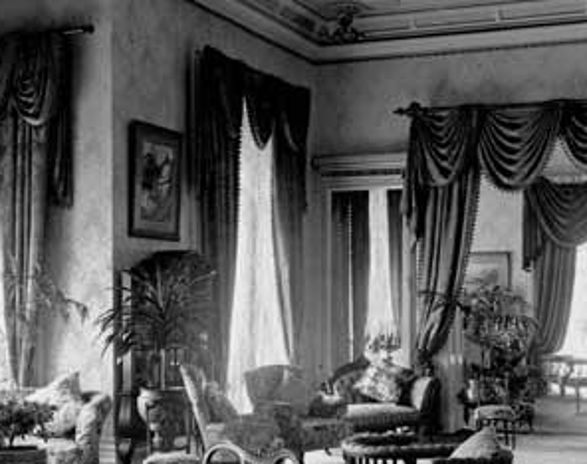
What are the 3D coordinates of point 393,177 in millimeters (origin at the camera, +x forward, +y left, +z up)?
(11385, -1037, 559)

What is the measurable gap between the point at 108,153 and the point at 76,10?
3.80 feet

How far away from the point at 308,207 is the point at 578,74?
3092 mm

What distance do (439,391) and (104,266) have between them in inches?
155

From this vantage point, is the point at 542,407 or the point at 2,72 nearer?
the point at 2,72

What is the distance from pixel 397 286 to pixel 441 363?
1.74m

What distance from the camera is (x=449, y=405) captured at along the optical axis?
11441mm

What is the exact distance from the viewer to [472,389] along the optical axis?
11.6 m

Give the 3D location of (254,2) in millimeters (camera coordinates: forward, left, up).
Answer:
(10410, 343, 2111)

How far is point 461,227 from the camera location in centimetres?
1099

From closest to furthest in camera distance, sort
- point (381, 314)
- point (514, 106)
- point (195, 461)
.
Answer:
point (195, 461), point (514, 106), point (381, 314)

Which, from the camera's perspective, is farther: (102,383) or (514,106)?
(514,106)

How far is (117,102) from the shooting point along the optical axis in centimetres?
875

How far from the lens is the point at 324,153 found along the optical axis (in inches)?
464

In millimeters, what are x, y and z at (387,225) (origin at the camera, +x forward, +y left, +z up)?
(13022, -1117, 80)

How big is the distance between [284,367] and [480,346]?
556cm

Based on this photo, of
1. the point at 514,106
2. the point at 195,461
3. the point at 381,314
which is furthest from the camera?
the point at 381,314

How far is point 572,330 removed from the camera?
53.9 ft

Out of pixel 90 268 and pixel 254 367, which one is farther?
pixel 254 367

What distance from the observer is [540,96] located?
10823 millimetres

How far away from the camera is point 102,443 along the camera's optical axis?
8677 millimetres

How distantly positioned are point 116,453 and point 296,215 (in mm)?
3562

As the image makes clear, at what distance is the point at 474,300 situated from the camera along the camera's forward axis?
1539 cm
